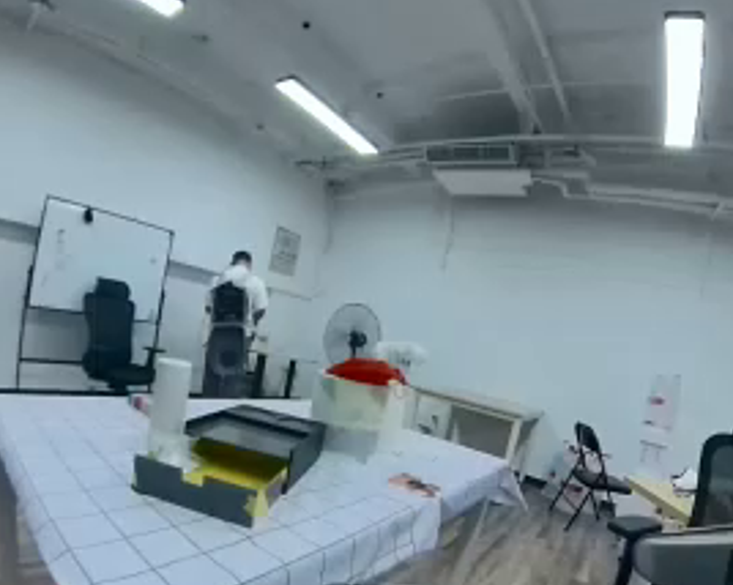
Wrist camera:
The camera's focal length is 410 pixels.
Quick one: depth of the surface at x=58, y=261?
296 centimetres.

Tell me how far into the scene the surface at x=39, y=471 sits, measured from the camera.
46 centimetres.

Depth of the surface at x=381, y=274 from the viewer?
510 centimetres.

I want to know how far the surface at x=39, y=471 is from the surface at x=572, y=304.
415 centimetres.

